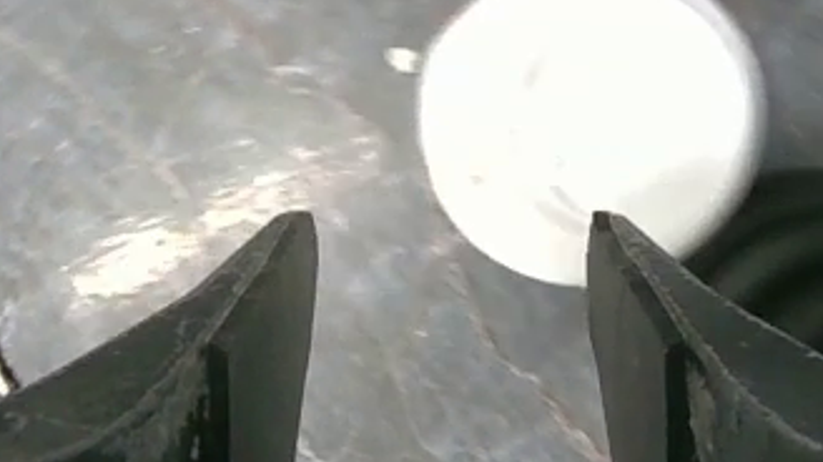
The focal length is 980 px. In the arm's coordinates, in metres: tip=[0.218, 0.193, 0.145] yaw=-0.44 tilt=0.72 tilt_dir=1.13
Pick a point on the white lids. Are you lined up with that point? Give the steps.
White lids: at (590, 111)
Where the gripper would land if lowered vertically: (456, 126)
Offset right in the picture: about 0.035 m
Offset up in the picture: about 0.004 m
Picture right, in the arm's axes = (cos(yaw), sin(yaw)) = (cos(-0.44), sin(-0.44)) = (0.905, -0.426)
Picture up, in the arm's axes = (-sin(yaw), cos(yaw)) = (0.426, 0.905)
Move = offset right * picture right + offset up * picture up = 0.035 * (0.905, -0.426) + 0.004 * (0.426, 0.905) = (0.033, -0.011) m
Goal = tip + move = (0.218, 0.193) + (0.033, -0.011) = (0.251, 0.182) m
Distance to move = sqrt(0.033^2 + (-0.011)^2) = 0.035 m
Lined up (within 0.02 m)? 0.035 >= 0.02, so no
